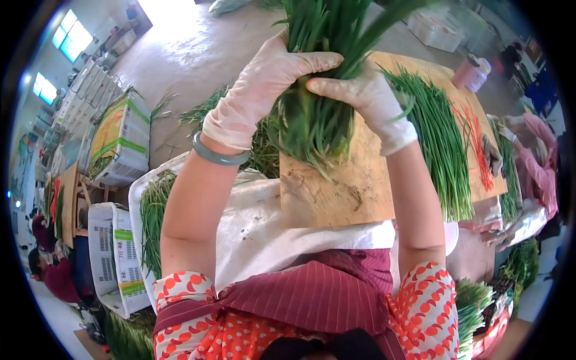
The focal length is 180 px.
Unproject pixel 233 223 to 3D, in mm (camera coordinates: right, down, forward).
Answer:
(-143, 112, 442)

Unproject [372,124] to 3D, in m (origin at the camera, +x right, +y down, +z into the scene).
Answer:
(0.093, -0.062, 0.186)

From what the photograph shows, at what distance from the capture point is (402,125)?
0.167m

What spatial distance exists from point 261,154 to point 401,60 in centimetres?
73.0

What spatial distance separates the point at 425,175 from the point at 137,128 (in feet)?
4.923

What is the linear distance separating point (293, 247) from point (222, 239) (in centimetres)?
18.3

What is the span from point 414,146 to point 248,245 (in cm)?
38.5

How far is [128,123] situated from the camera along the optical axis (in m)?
0.832

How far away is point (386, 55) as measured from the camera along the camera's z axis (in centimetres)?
51.5

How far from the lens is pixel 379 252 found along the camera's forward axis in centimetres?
37.2

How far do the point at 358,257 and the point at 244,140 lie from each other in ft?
1.108

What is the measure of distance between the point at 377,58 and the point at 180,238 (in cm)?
75.5

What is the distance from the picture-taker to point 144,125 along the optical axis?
40.78 inches

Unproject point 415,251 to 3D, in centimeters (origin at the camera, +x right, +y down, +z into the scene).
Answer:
(18.5, 10.7, 21.0)

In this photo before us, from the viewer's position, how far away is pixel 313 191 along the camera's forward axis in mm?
412

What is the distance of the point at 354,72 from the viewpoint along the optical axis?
163mm

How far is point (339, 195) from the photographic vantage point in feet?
1.319

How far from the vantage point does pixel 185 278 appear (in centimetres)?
15.6
